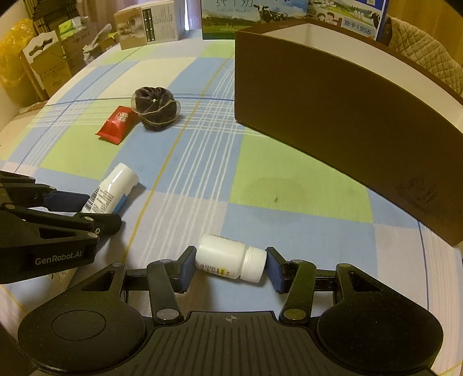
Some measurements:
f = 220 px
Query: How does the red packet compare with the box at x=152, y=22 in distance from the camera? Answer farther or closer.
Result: closer
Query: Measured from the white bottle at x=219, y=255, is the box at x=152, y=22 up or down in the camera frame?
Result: up
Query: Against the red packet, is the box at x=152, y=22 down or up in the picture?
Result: up
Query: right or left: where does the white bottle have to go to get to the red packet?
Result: left
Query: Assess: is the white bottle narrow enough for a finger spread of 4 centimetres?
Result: yep
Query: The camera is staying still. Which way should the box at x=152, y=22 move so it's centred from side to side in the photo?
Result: right
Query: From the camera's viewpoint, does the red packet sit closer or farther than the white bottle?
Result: farther
